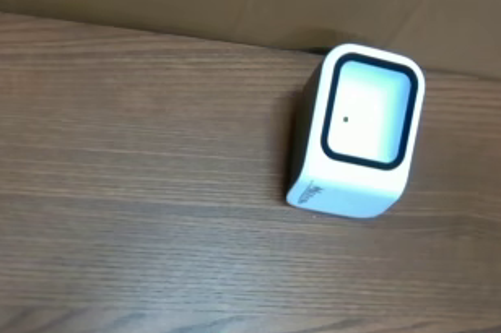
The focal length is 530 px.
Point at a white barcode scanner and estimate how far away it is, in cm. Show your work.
Location: (357, 121)
Endpoints: (338, 214), (371, 50)
Apparent size = √((371 - 338)² + (214 - 50)²) = 167 px
True size ≈ 13.5 cm
Depth = focal length × true size / apparent size = 530 × 13.5 / 167 = 42.8 cm
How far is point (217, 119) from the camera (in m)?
0.473
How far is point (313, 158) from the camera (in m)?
0.413
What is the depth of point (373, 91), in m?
0.418
